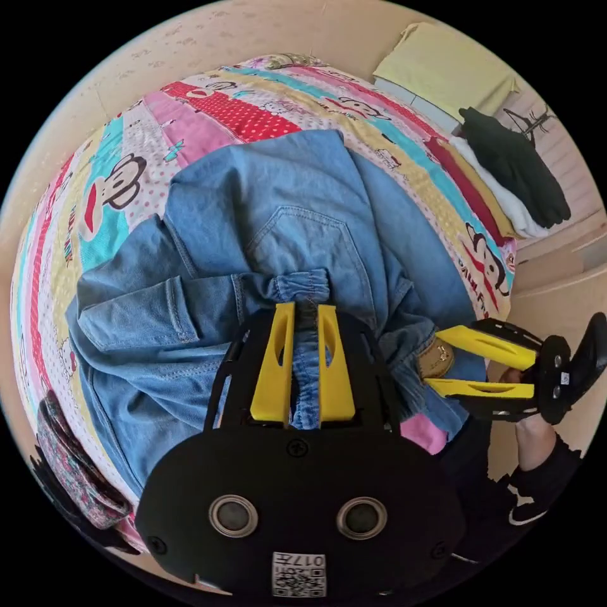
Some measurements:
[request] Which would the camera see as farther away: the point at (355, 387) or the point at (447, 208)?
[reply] The point at (447, 208) is more distant.
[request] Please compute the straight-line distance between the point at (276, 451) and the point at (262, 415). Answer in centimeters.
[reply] Roughly 1.8 centimeters.
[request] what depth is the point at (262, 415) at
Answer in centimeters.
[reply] Maybe 6.1 centimeters.
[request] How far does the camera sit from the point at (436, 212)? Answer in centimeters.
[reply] Approximately 24.1 centimeters.
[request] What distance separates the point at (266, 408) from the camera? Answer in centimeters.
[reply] I'd say 6.3 centimeters.
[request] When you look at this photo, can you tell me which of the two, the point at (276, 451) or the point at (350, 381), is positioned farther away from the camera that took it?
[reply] The point at (350, 381) is the more distant one.
